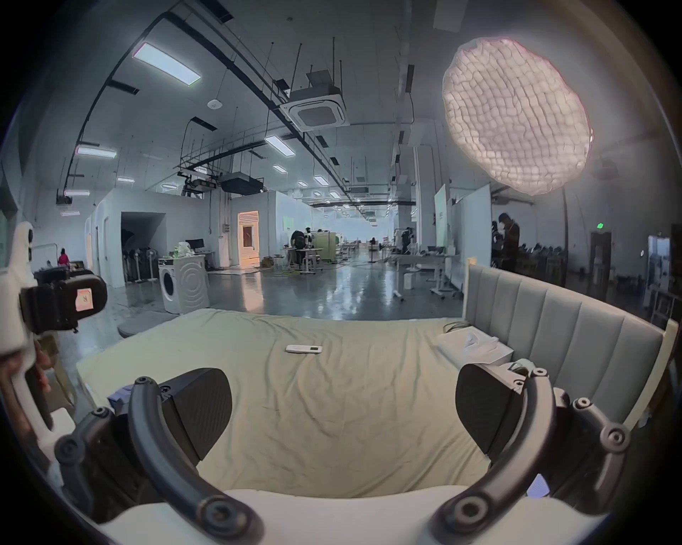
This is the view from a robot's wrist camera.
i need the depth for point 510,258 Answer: Approximately 3.08 m.
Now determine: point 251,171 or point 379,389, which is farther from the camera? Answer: Point 251,171.
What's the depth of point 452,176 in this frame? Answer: Approximately 5.58 m.
